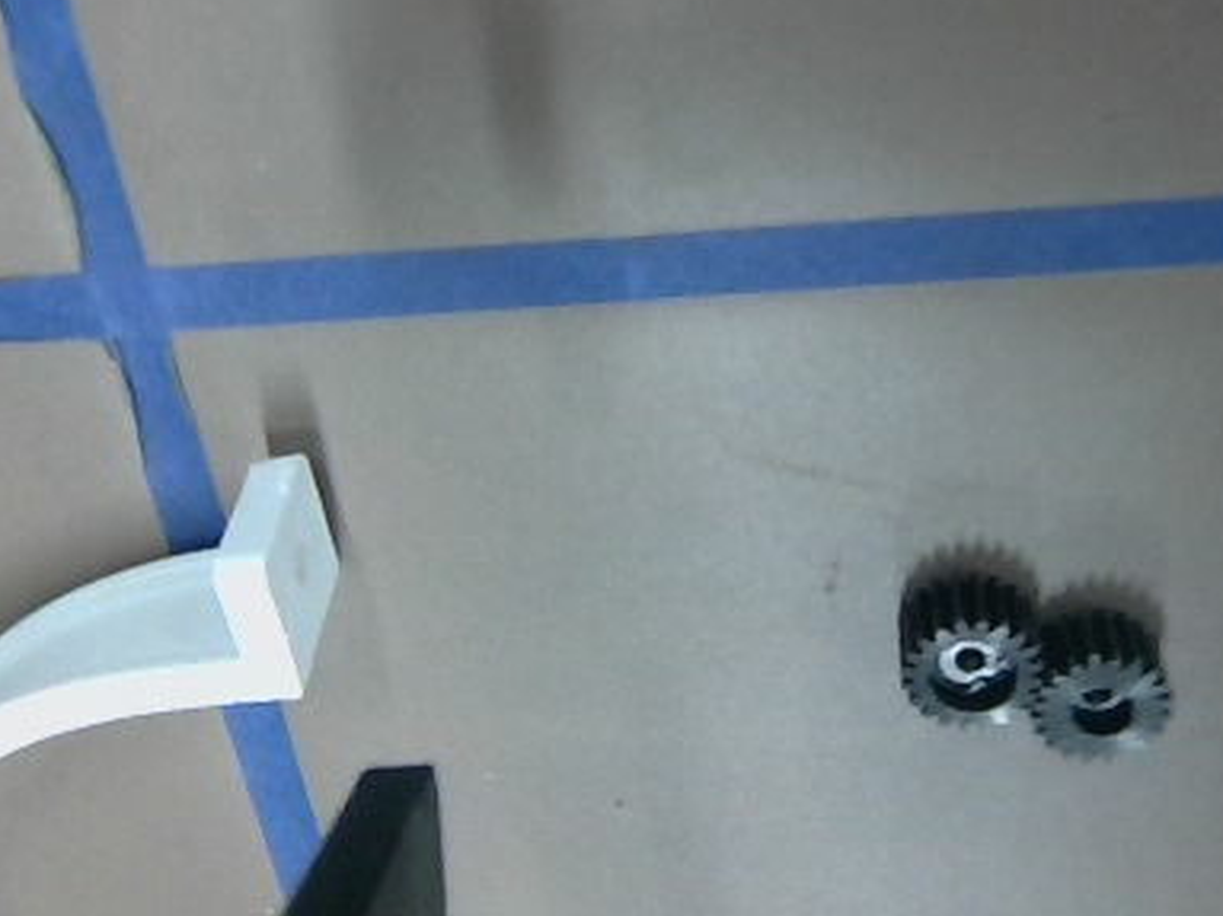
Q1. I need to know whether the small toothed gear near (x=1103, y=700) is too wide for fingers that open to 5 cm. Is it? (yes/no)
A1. No

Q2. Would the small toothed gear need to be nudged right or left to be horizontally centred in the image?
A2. left

